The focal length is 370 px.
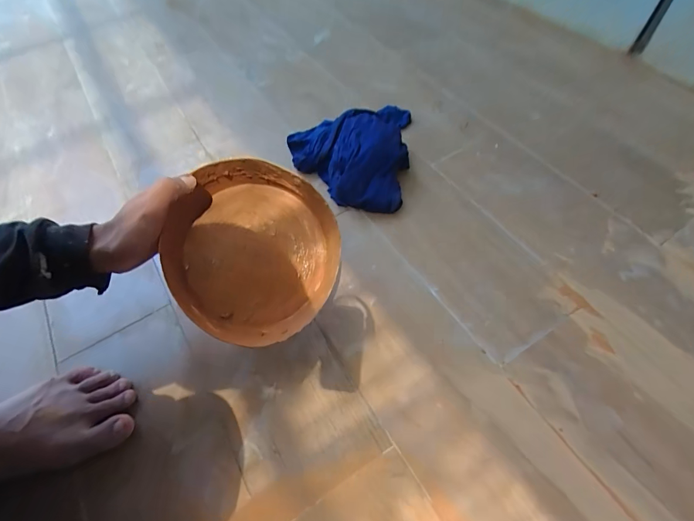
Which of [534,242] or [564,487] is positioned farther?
[534,242]

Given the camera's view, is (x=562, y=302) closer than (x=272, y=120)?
Yes

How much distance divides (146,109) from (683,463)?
96.7 cm

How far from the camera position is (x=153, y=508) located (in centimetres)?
36.6

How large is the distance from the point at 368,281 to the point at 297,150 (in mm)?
279

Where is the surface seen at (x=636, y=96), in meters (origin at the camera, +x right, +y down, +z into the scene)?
(0.577, -0.326, 0.732)

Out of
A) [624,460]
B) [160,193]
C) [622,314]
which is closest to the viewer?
[160,193]

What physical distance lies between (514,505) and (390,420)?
0.139m

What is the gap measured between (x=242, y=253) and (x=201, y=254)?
0.043 m

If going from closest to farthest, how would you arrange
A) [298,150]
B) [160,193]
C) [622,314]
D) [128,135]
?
[160,193] → [622,314] → [298,150] → [128,135]

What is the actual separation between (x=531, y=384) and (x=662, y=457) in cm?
13.4

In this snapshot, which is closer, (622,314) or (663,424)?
(663,424)

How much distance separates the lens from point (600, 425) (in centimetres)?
39.2

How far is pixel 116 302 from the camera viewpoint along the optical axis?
0.512 m

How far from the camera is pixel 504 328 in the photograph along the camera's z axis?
0.457 m

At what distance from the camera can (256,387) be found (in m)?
0.438

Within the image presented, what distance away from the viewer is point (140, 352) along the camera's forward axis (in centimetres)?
47.8

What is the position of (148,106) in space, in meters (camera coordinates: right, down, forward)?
(-0.399, -0.309, 0.737)

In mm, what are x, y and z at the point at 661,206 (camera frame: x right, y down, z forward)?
(464, -79, 542)

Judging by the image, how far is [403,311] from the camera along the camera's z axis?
18.75 inches

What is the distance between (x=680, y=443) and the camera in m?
0.382

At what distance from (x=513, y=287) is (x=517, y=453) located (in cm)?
20.1

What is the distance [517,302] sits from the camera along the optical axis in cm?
47.5
